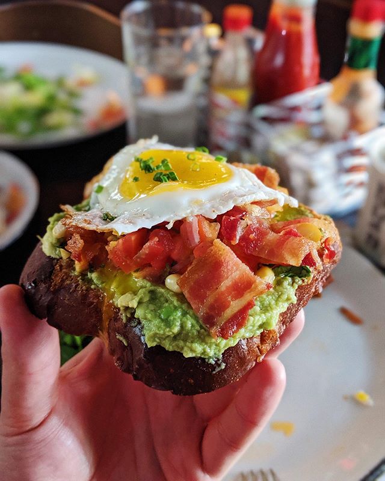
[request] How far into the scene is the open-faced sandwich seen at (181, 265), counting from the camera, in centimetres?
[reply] 27.5cm
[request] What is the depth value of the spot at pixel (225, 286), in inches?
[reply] 10.4in
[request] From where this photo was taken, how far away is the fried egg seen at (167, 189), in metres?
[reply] 0.280m
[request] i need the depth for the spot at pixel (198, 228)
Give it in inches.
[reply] 10.8in
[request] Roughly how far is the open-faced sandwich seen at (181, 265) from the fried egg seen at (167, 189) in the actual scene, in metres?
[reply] 0.030m
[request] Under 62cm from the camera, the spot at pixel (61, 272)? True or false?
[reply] true
